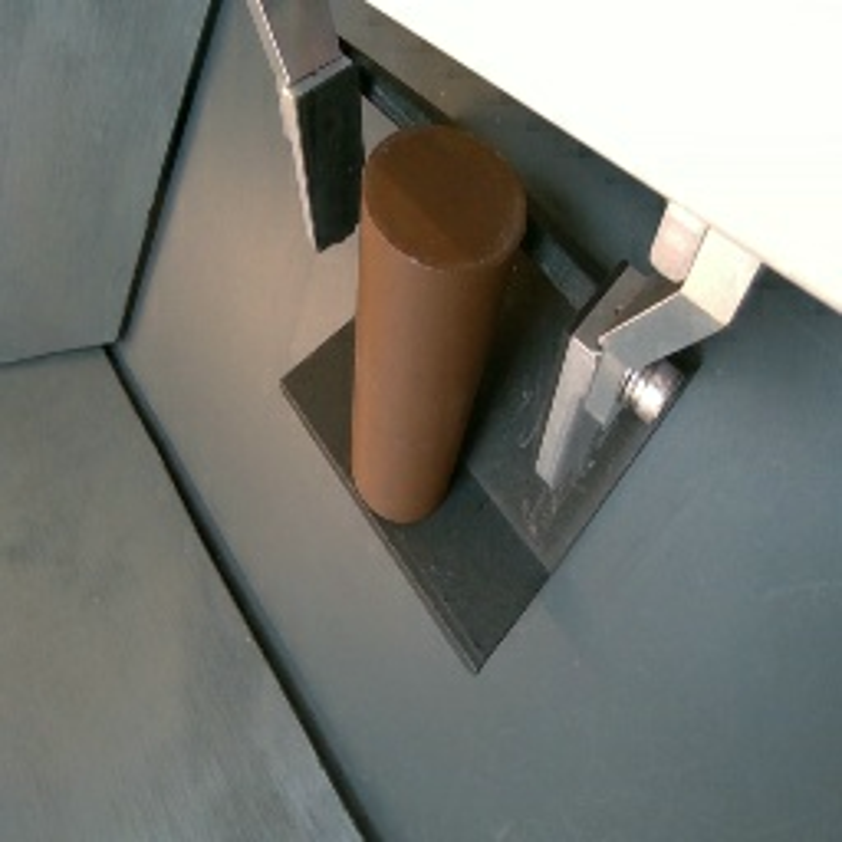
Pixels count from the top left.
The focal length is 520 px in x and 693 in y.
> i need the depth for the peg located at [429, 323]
Approximately 12.3 cm.
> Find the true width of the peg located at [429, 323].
Around 3.7 cm, I'd say.
